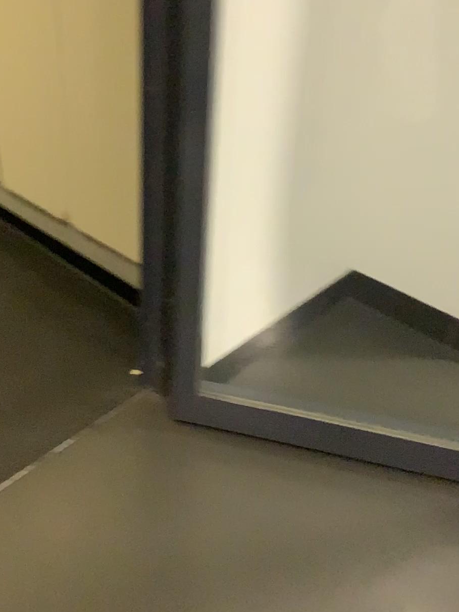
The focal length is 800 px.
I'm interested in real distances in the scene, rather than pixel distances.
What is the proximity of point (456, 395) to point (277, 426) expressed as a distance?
52cm

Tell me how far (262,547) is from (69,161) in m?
1.13

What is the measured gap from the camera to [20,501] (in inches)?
68.9

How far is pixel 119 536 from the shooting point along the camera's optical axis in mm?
1701

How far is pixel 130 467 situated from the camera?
73.0 inches

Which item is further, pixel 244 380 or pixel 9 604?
pixel 244 380

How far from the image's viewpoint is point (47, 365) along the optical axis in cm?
212

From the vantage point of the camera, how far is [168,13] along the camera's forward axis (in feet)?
4.83

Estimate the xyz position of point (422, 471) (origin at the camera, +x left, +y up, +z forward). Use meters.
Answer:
(-0.44, -0.37, 1.88)

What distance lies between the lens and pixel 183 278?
177 cm

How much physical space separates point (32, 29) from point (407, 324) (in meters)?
1.34

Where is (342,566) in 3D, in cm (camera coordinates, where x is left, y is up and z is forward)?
(-23, -52, 167)

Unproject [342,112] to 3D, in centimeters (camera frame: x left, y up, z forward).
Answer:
(-31, 52, 215)

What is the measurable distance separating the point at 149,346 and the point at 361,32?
3.17ft

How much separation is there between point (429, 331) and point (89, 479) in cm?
108

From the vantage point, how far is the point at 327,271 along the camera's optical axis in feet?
7.86

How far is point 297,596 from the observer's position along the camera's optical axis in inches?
63.5

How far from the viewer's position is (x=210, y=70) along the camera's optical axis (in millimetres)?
1636

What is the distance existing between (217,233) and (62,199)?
1.97ft
